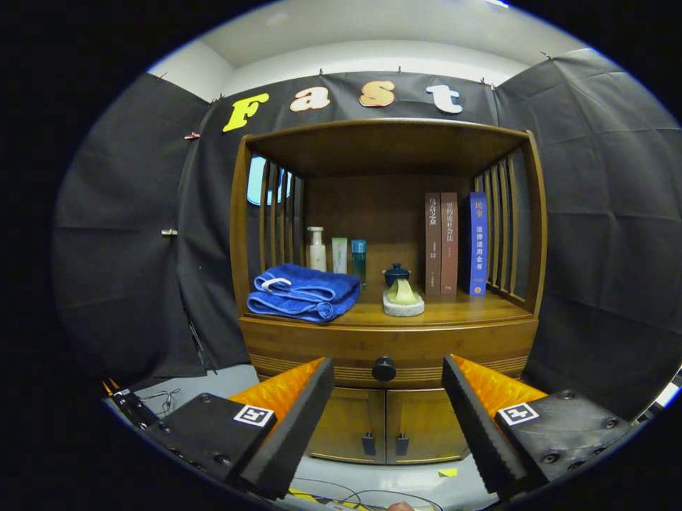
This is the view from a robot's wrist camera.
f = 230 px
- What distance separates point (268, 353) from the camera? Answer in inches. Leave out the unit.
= 15.2
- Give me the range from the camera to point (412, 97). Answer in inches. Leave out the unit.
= 38.2
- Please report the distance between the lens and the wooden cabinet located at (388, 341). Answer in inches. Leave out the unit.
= 13.2
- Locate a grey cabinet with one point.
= Not in view.
